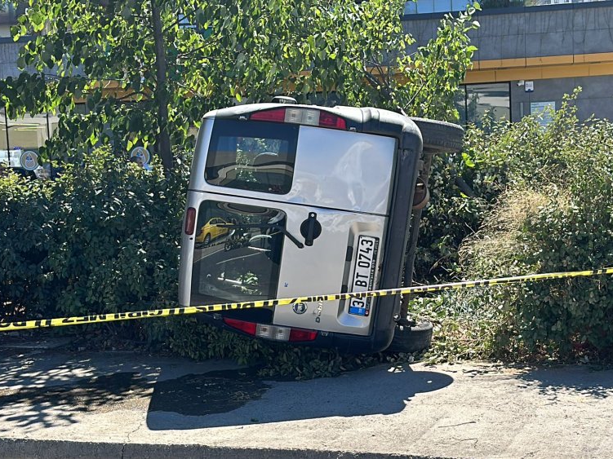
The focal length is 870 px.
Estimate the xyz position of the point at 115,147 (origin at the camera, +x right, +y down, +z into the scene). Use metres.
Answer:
(-2.21, -0.95, 10.24)

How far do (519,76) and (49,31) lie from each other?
13199mm

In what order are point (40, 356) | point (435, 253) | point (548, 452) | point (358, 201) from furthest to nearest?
point (435, 253), point (40, 356), point (358, 201), point (548, 452)

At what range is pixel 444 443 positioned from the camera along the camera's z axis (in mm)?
5410

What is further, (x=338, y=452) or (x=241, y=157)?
(x=241, y=157)

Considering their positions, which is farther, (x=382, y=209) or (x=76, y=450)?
(x=382, y=209)

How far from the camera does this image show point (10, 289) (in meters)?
9.00

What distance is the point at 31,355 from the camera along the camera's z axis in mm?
8479

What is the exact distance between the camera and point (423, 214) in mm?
10053

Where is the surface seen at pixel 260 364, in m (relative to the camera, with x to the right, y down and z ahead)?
(-0.40, 1.19, 7.69)

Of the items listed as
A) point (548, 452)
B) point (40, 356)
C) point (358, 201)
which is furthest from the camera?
point (40, 356)

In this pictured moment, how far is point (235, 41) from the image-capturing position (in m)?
9.92

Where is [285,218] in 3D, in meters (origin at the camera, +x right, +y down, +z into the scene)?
(-0.17, -0.08, 6.97)

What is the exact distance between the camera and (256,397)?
22.1 feet

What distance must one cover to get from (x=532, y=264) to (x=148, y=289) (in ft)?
11.6

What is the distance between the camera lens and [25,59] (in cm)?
993

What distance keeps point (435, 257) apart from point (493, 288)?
2.42 meters

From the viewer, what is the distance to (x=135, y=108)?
10.3 metres

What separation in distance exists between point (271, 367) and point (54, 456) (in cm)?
222

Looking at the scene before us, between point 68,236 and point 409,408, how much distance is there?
414 centimetres

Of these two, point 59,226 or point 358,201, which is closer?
point 358,201

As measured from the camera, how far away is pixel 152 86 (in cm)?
1033

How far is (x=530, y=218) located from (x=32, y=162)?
8.89 meters
